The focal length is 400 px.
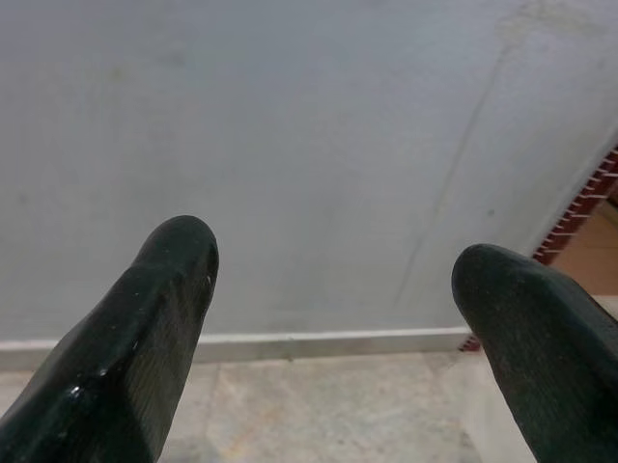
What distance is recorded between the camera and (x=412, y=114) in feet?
2.119

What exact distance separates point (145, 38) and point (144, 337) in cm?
55.6

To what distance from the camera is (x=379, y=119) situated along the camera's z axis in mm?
639

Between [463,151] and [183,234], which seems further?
[463,151]

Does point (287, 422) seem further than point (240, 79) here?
Yes

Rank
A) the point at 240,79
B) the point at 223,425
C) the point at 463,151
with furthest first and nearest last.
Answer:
the point at 223,425 > the point at 463,151 > the point at 240,79

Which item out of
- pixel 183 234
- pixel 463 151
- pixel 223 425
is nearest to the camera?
pixel 183 234

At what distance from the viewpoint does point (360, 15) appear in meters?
0.532

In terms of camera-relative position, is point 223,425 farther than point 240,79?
Yes

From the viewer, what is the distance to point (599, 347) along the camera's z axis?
0.201 ft

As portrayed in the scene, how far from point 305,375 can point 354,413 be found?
0.146 m

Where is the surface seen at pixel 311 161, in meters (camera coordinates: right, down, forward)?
(-0.001, -0.120, 0.668)

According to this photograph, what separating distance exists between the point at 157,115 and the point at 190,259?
0.561 m

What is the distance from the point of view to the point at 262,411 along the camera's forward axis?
0.897 m

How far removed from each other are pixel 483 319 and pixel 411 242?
0.769 m

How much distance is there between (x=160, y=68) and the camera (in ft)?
1.758

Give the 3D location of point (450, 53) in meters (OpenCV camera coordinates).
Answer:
(0.209, -0.270, 0.591)

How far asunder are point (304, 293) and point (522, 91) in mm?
570

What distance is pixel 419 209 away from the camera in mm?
788

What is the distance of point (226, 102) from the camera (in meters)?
0.579

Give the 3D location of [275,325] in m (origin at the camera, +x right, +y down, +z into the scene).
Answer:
(-0.086, 0.221, 0.933)

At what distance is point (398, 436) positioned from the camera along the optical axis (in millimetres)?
911

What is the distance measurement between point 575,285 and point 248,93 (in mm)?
563
